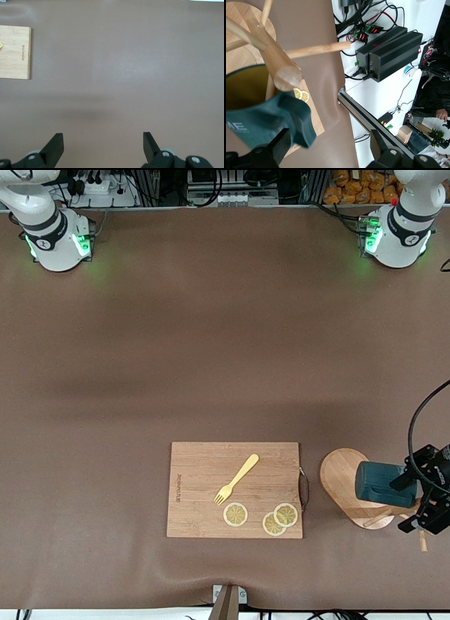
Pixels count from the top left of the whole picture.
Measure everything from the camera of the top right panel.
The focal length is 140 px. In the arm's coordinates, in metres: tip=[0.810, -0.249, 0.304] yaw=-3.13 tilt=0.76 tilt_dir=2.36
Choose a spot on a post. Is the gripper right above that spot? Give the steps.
Post: at (279, 66)
Spot straight below the gripper: (273, 56)
Error right in the image ≈ -0.030 m (as if seen from straight overhead; perspective puts the point's pixel right of the landing spot)
Error up in the image ≈ 0.092 m (as if seen from straight overhead; perspective puts the point's pixel below the landing spot)
Image right, in the arm's axes = (cos(yaw), sin(yaw)) = (cos(-3.13), sin(-3.13)) = (-1.000, -0.012)
Image up, in the arm's axes = (-sin(yaw), cos(yaw)) = (0.012, -1.000)
Move = error right × image right + error up × image up = -0.030 × (-1.000, -0.012) + 0.092 × (0.012, -1.000) = (0.031, -0.092) m
Target = tip + move = (0.810, -0.249) + (0.031, -0.092) = (0.841, -0.341) m
Distance to move = √(0.031² + (-0.092)²) = 0.097 m
Lined up (within 0.02 m)? 0.097 ≥ 0.02, so no
